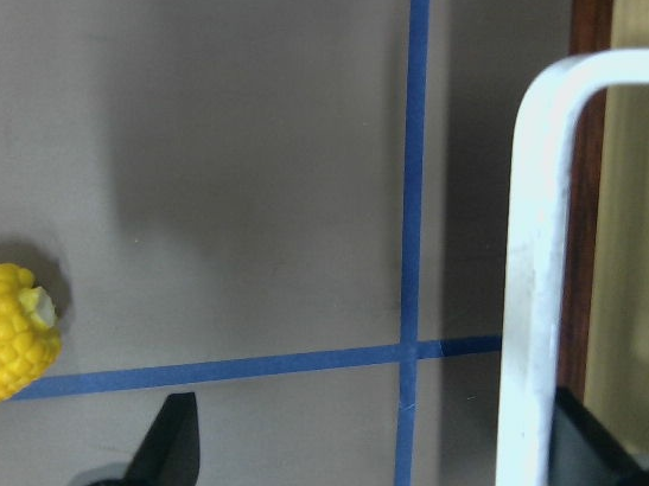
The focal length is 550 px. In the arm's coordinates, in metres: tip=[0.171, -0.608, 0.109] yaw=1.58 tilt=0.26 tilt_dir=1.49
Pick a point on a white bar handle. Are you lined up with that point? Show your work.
White bar handle: pixel (554, 101)
Spot straight below the gripper: (285, 293)
Offset right in the image ≈ 0.039 m
Offset up in the image ≈ 0.085 m
Image right, in the arm's axes = (cos(yaw), sin(yaw)) = (cos(1.58), sin(1.58)) = (-0.009, 1.000)
Image up, in the arm's axes = (-sin(yaw), cos(yaw)) = (-1.000, -0.009)
Move = offset right × image right + offset up × image up = 0.039 × (-0.009, 1.000) + 0.085 × (-1.000, -0.009) = (-0.085, 0.038) m
Target = tip + move = (0.171, -0.608) + (-0.085, 0.038) = (0.086, -0.570) m
Length of the move = √((-0.085)² + 0.038²) = 0.093 m
Lined up (within 0.02 m)? 0.093 ≥ 0.02, so no
